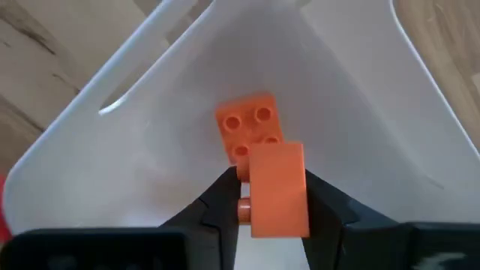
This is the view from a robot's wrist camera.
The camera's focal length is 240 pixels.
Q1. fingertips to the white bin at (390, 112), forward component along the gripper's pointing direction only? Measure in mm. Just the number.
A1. 56

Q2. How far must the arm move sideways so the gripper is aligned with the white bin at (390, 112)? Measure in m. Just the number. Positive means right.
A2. +0.084

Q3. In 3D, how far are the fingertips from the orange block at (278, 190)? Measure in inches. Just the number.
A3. 1.1

